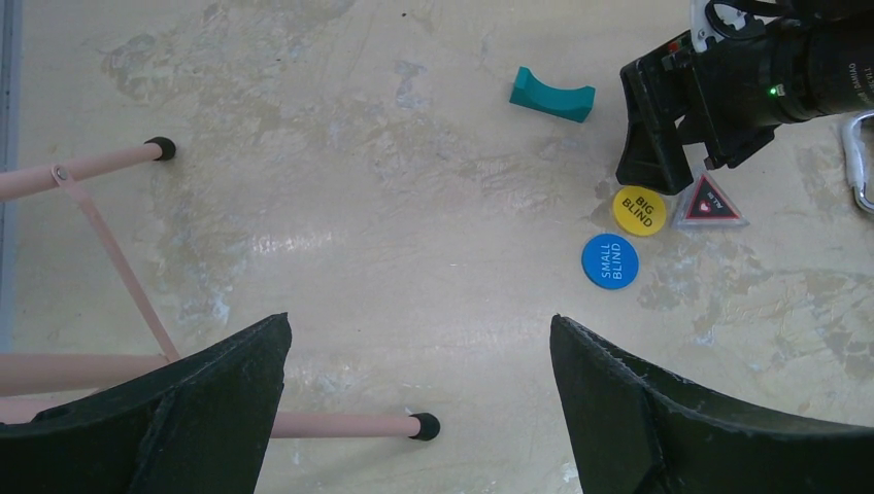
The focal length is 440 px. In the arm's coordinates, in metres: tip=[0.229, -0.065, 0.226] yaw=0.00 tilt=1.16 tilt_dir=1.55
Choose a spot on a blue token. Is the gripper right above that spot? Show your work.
Blue token: pixel (611, 262)
Spot straight below the gripper: (415, 366)
Error right in the picture ≈ 0.169 m
Error up in the picture ≈ 0.088 m
Picture right, in the arm's axes = (cos(yaw), sin(yaw)) = (cos(0.00), sin(0.00)) = (1.000, 0.000)
Picture up, in the arm's axes = (-sin(yaw), cos(yaw)) = (0.000, 1.000)
Move = error right * picture right + error up * picture up = 0.169 * (1.000, 0.000) + 0.088 * (0.000, 1.000) = (0.169, 0.088) m
Target = tip + move = (0.229, -0.065) + (0.169, 0.088) = (0.398, 0.023) m
Length of the move = sqrt(0.169^2 + 0.088^2) = 0.191 m
Lined up (within 0.02 m)? 0.191 >= 0.02, so no
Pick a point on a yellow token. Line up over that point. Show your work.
Yellow token: pixel (638, 205)
Spot straight below the gripper: (415, 366)
Error right in the picture ≈ 0.201 m
Error up in the picture ≈ 0.143 m
Picture right, in the arm's axes = (cos(yaw), sin(yaw)) = (cos(0.00), sin(0.00)) = (1.000, 0.000)
Picture up, in the arm's axes = (-sin(yaw), cos(yaw)) = (0.000, 1.000)
Move = error right * picture right + error up * picture up = 0.201 * (1.000, 0.000) + 0.143 * (0.000, 1.000) = (0.201, 0.143) m
Target = tip + move = (0.229, -0.065) + (0.201, 0.143) = (0.430, 0.078) m
Length of the move = sqrt(0.201^2 + 0.143^2) = 0.247 m
Lined up before moving (within 0.02 m)? 0.247 >= 0.02, so no
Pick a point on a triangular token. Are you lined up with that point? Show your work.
Triangular token: pixel (708, 210)
Spot straight below the gripper: (415, 366)
Error right in the picture ≈ 0.265 m
Error up in the picture ≈ 0.139 m
Picture right, in the arm's axes = (cos(yaw), sin(yaw)) = (cos(0.00), sin(0.00)) = (1.000, 0.000)
Picture up, in the arm's axes = (-sin(yaw), cos(yaw)) = (0.000, 1.000)
Move = error right * picture right + error up * picture up = 0.265 * (1.000, 0.000) + 0.139 * (0.000, 1.000) = (0.265, 0.139) m
Target = tip + move = (0.229, -0.065) + (0.265, 0.139) = (0.494, 0.074) m
Length of the move = sqrt(0.265^2 + 0.139^2) = 0.299 m
Lined up (within 0.02 m)? 0.299 >= 0.02, so no
